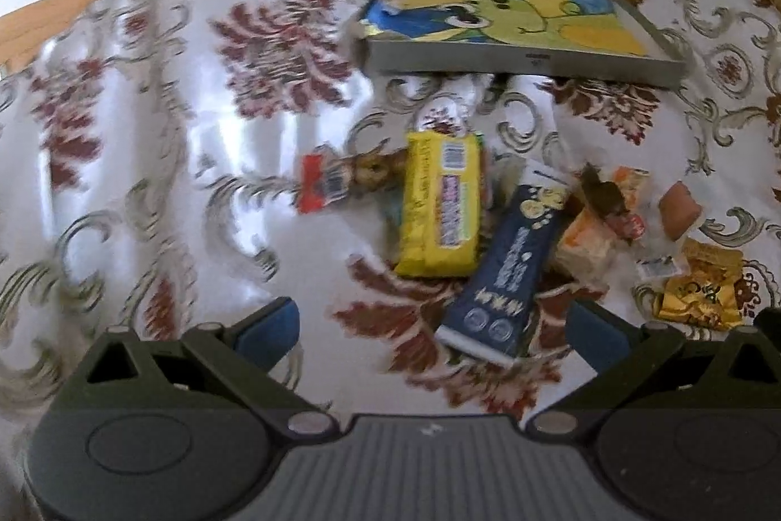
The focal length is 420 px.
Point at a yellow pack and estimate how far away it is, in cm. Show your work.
Location: (441, 212)
Endpoints: (402, 202), (482, 209)
Size in the image = sqrt((482 - 402)^2 + (209 - 202)^2) = 80 px
Real size: about 5.4 cm
Distance = focal length * real size / size in the image = 420 * 5.4 / 80 = 28.4 cm
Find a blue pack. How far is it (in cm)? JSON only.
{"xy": [506, 259], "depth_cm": 25.5}
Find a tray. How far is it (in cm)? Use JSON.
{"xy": [515, 62], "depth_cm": 39.8}
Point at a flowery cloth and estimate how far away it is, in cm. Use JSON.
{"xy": [147, 158], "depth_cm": 25.9}
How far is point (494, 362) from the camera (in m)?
0.208
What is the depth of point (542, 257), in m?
0.260
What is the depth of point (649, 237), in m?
0.249
